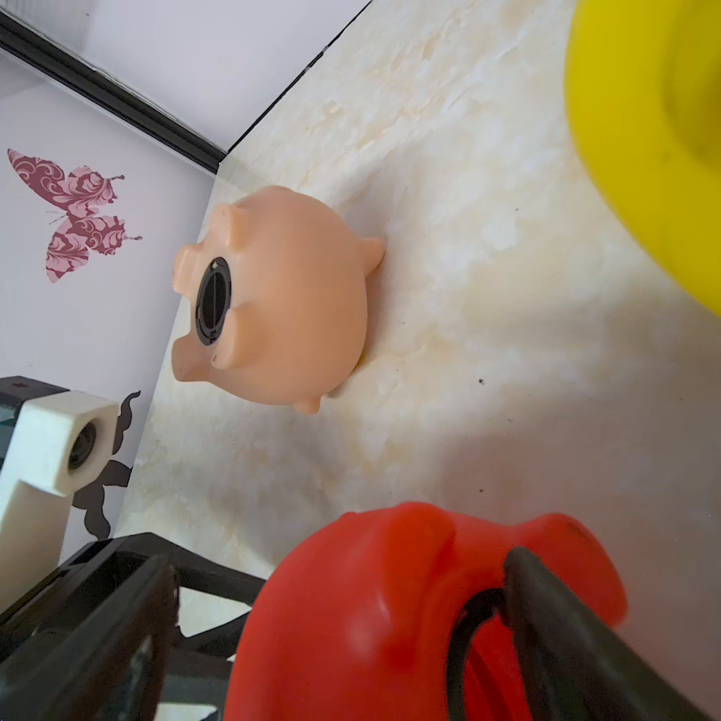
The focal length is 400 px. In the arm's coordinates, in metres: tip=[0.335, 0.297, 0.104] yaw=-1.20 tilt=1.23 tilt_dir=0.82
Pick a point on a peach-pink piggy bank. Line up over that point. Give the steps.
Peach-pink piggy bank: at (270, 281)
Where the gripper would land: (539, 591)
Error right in the image ≈ -0.053 m
Error up in the image ≈ 0.119 m
Image right, in the arm's axes = (cos(yaw), sin(yaw)) = (cos(-1.20), sin(-1.20)) = (0.362, -0.932)
Image up, in the arm's axes = (-sin(yaw), cos(yaw)) = (0.932, 0.362)
Move = error right × image right + error up × image up = -0.053 × (0.362, -0.932) + 0.119 × (0.932, 0.362) = (0.092, 0.092) m
Goal = tip + move = (0.335, 0.297) + (0.092, 0.092) = (0.427, 0.389) m
Distance to move = √(0.092² + 0.092²) = 0.130 m
Lined up before moving (within 0.02 m)? 0.130 ≥ 0.02, so no
